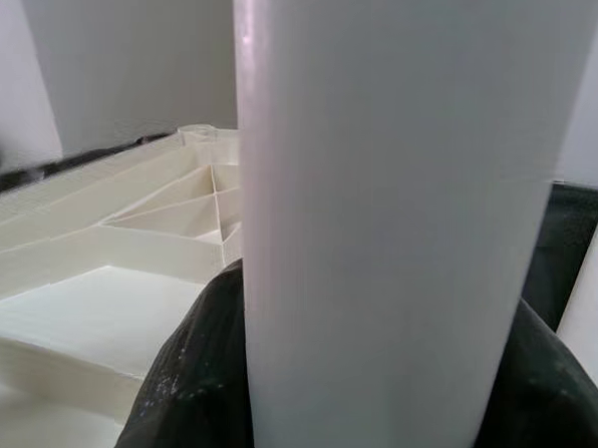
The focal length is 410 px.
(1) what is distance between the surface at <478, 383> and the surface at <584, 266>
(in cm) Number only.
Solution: 21.3
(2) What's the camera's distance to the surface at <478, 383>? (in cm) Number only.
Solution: 5.6
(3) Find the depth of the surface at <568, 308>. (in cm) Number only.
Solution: 18.8
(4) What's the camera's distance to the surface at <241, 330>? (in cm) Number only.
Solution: 6.2
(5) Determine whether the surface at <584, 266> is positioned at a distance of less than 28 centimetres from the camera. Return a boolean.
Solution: True
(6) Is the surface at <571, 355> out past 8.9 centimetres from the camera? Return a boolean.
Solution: False
